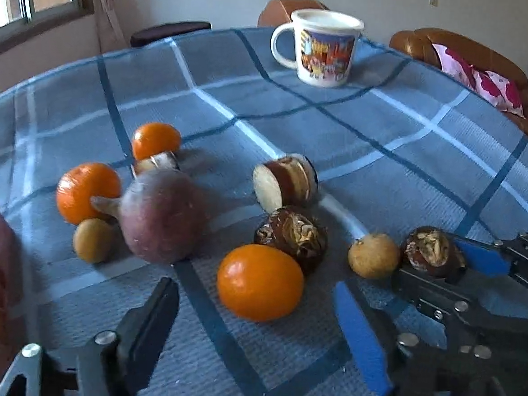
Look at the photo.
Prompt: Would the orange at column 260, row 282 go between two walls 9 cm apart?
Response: Yep.

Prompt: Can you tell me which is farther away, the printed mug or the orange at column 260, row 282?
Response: The printed mug.

